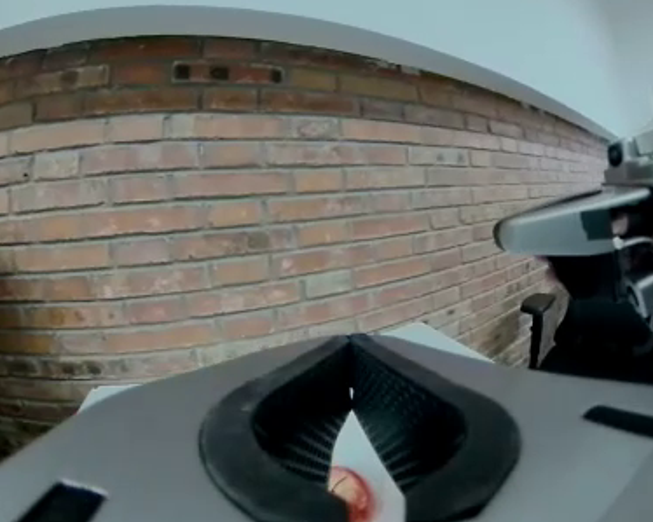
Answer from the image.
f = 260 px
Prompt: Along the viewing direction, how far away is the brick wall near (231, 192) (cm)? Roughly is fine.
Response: approximately 48 centimetres

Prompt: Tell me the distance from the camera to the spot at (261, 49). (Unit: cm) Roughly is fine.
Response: approximately 43 centimetres

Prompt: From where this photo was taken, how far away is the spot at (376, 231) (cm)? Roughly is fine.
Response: approximately 60 centimetres

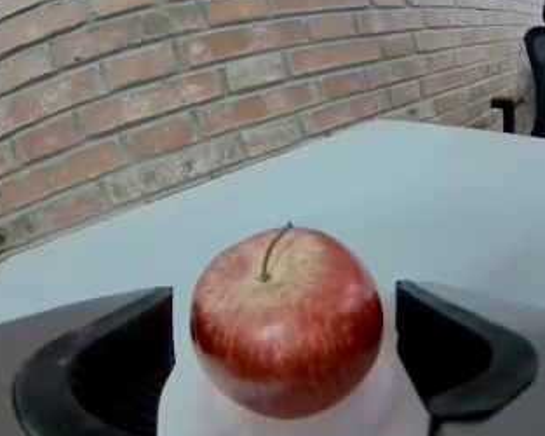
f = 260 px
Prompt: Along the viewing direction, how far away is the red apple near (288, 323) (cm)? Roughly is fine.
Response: approximately 8 centimetres

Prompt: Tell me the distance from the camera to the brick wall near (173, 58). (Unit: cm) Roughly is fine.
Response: approximately 35 centimetres

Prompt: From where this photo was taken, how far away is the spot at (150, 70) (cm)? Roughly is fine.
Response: approximately 34 centimetres

